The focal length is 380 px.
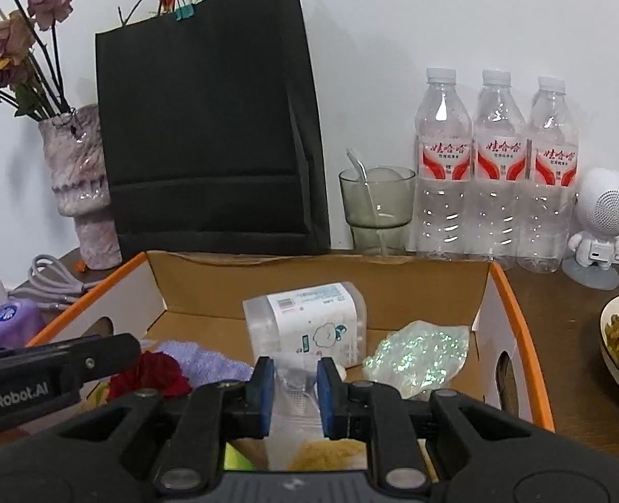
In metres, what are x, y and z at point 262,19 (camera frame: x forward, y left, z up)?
(0.313, 0.042, 0.220)

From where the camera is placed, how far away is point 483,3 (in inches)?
13.32

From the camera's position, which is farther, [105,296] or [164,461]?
[105,296]

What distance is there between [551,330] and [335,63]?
376 millimetres

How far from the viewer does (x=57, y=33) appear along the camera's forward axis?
0.483 m

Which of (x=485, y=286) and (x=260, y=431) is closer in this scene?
(x=260, y=431)

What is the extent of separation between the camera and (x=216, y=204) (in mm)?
410

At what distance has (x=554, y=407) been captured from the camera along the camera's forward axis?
22.2cm

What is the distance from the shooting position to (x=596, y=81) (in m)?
0.329

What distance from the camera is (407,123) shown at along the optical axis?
1.411 ft

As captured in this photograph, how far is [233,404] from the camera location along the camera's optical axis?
0.091 m

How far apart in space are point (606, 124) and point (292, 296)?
43.1 centimetres

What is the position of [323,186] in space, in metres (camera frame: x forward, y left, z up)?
(0.456, -0.017, 0.078)

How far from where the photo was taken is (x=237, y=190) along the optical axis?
0.395m

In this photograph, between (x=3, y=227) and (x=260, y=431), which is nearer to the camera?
(x=260, y=431)

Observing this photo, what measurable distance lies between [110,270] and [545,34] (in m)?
0.660

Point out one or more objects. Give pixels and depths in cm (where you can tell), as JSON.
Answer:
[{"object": "cardboard box", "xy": [320, 276]}, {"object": "glass", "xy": [375, 209]}, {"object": "black paper bag", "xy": [201, 125], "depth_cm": 38.0}, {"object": "clear plastic bag", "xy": [293, 419]}, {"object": "iridescent crumpled bag", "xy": [417, 352], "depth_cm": 22.6}, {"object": "purple cloth", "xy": [205, 358], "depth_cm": 27.8}]

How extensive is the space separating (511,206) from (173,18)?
42.9cm
